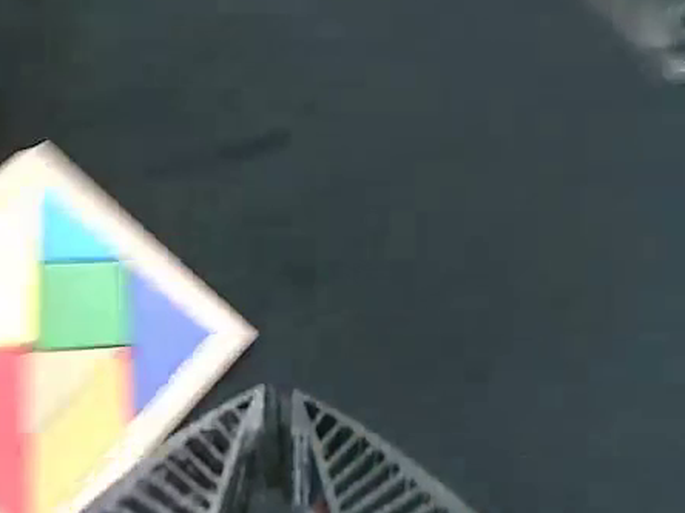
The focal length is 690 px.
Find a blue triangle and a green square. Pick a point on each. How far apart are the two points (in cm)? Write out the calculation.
Blue triangle: pixel (68, 239), depth: about 28.0 cm
Green square: pixel (82, 295), depth: about 27.7 cm
Offset in the image plane: about 2.3 cm
Depth offset = 28.0 - 27.7 = 0.3 cm
Distance = sqrt(offset in the image plane^2 + depth offset^2) = sqrt(2.3^2 + 0.3^2) = 2.3 cm
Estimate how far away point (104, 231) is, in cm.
28.6
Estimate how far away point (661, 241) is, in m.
0.389
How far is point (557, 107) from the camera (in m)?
0.386
